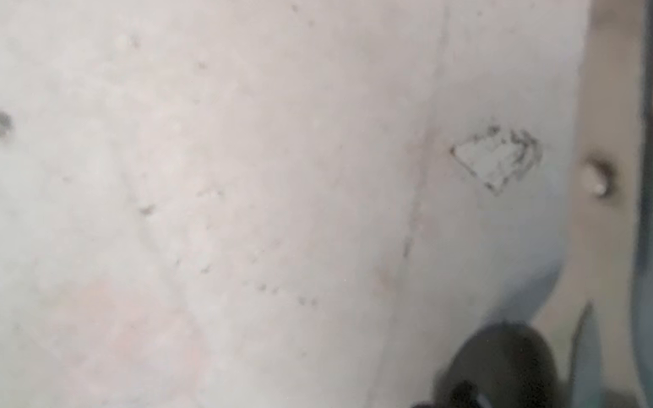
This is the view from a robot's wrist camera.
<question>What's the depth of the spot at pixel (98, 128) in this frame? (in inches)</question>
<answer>3.4in.</answer>
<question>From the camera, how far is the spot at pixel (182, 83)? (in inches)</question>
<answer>3.3in.</answer>
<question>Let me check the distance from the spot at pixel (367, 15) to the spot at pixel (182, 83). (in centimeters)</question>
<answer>2.7cm.</answer>
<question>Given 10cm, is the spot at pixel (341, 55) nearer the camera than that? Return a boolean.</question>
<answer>True</answer>
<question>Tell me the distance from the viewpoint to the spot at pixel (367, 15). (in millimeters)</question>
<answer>75mm.</answer>
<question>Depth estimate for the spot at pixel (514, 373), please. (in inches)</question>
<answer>3.5in.</answer>
